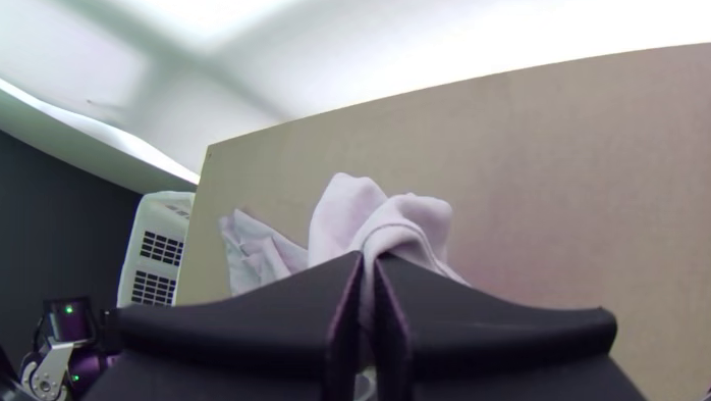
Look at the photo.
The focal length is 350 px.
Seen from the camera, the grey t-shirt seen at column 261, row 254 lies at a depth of 486 millimetres.
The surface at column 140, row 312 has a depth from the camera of 40 millimetres.
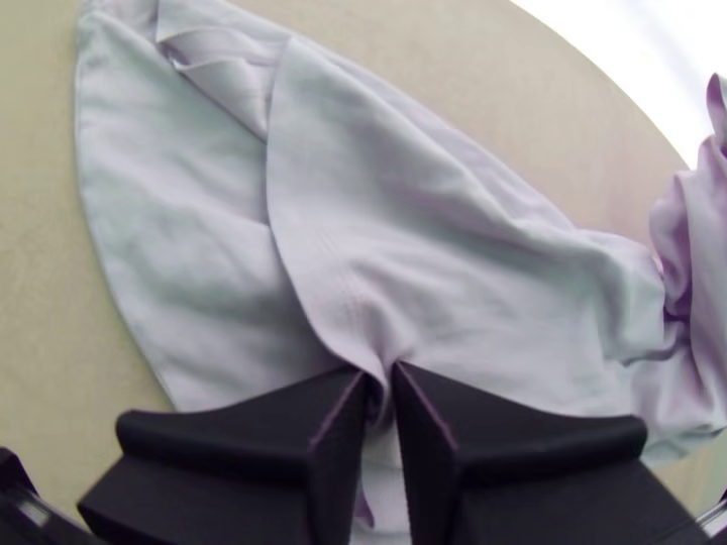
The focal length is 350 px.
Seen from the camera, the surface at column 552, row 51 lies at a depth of 249 millimetres.
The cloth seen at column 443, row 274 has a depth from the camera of 145 millimetres.
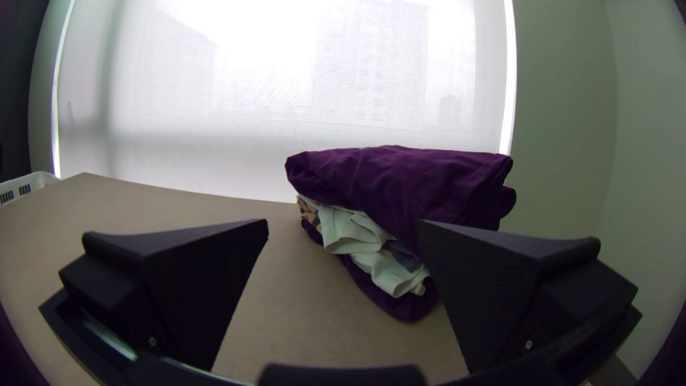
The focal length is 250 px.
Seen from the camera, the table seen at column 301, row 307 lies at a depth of 241 millimetres.
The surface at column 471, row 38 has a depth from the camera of 596 millimetres.
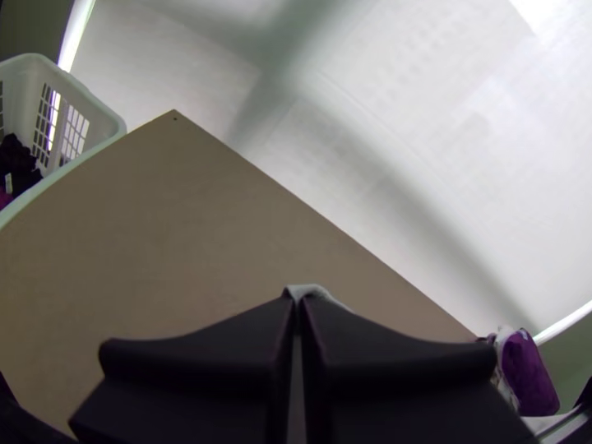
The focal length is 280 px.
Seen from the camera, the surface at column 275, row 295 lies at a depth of 370 millimetres.
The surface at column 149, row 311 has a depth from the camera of 255 millimetres.
